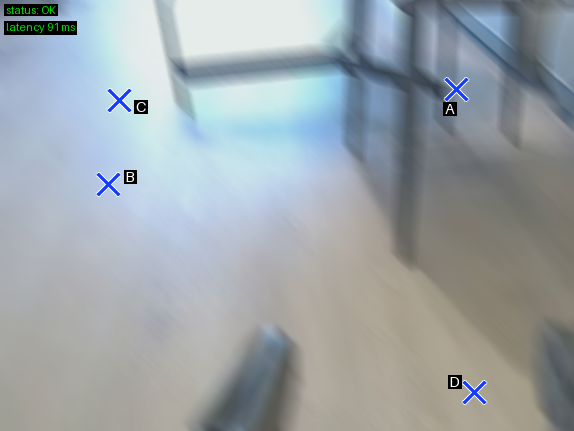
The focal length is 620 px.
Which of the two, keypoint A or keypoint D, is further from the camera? Keypoint A.
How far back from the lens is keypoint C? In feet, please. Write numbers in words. Six feet.
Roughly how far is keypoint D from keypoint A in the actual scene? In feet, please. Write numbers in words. Four feet.
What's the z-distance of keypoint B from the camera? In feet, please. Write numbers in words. Five feet.
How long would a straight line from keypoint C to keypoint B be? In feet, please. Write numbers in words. Two feet.
